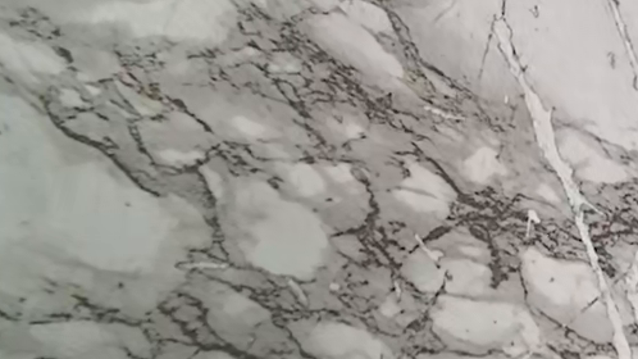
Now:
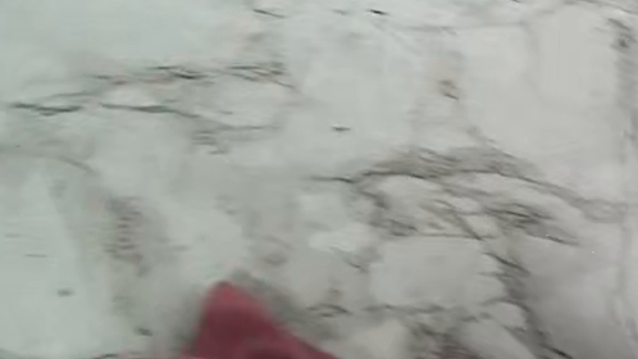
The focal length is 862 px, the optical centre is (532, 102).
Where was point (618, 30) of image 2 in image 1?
out of view
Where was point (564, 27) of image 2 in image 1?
out of view
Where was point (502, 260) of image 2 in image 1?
out of view
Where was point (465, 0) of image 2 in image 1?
out of view
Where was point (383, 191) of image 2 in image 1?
out of view
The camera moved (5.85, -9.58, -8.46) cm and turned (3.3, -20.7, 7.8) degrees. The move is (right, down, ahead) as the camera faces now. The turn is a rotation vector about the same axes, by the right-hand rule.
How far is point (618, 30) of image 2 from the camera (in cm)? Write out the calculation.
Match in image 1: out of view, so can't triangulate
Depth ≈ 47.1 cm
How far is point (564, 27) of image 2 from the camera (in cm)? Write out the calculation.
Match in image 1: out of view, so can't triangulate
Depth ≈ 46.9 cm
